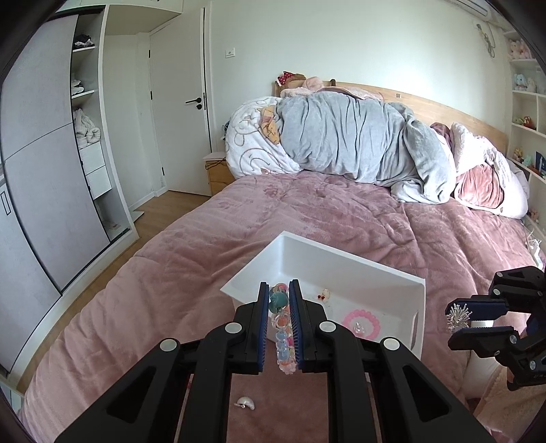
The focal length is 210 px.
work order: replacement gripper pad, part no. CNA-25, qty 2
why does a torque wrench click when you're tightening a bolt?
the click tells you the set torque has been reached so you can stop tightening.
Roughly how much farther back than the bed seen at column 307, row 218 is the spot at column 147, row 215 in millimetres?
1223
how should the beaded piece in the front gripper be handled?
grip it gently and move it slowly so the beads don't slip or get crushed.
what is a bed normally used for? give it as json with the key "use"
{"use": "sleeping or resting"}
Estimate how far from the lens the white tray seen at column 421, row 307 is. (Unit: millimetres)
255
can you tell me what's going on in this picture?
two black robot grippers are working over a bed in a bedroom, with a white open box and a few small trinkets on the pinkish cover.
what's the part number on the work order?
CNA-25
